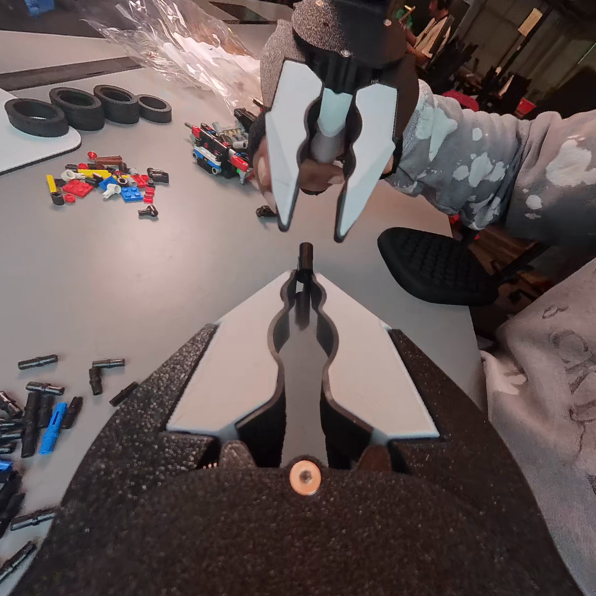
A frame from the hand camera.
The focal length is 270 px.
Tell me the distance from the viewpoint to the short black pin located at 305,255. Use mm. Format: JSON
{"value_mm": 138}
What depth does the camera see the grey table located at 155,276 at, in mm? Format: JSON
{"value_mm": 223}
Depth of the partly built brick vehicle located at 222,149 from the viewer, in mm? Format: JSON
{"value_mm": 317}
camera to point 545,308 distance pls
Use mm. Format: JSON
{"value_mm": 266}
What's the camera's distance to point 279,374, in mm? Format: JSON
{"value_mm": 78}
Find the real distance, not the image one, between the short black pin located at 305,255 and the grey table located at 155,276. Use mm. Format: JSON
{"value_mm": 146}
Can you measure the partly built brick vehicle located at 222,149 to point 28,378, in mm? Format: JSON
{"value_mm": 277}
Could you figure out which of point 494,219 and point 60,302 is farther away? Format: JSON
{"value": "point 494,219"}
